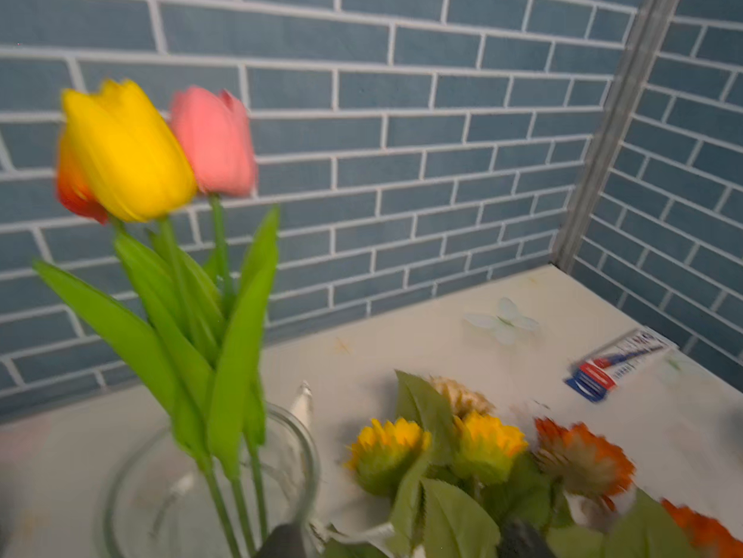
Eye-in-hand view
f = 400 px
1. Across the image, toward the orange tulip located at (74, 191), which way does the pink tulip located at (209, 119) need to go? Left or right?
Left.
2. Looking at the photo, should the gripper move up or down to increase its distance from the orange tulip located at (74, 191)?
Down.
